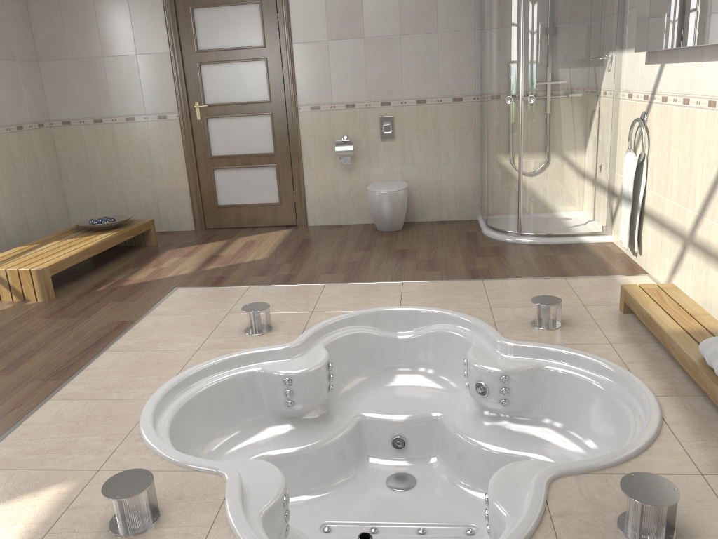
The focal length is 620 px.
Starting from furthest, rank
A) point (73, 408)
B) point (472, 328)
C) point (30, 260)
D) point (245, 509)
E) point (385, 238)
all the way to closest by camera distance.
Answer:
point (385, 238), point (30, 260), point (472, 328), point (73, 408), point (245, 509)

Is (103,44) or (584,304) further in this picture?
(103,44)

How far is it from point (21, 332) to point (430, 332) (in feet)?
7.55

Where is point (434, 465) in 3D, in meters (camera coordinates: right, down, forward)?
(0.38, 0.99, 3.14)

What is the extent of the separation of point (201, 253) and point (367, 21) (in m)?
2.33

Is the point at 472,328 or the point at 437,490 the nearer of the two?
the point at 437,490

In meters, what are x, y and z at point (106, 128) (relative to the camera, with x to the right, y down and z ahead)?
(-2.27, -1.27, 5.60)

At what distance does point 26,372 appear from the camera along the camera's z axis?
9.83 feet

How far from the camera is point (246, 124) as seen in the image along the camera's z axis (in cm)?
549

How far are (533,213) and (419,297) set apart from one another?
4.75ft

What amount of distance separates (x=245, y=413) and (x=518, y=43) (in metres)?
3.09

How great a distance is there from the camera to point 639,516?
1661 millimetres

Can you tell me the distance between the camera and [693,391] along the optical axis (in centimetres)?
244

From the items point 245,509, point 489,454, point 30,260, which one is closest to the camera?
point 245,509

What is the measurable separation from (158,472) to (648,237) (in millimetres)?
3107

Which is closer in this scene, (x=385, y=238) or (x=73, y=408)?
(x=73, y=408)

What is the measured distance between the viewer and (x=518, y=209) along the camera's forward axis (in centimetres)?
464

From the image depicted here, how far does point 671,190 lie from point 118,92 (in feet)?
14.8

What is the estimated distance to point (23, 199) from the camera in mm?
5221

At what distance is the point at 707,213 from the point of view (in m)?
2.99

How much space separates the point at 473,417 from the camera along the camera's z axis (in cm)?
307

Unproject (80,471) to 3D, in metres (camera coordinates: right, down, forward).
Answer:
(-0.97, 0.70, 2.17)

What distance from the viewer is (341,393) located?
334cm
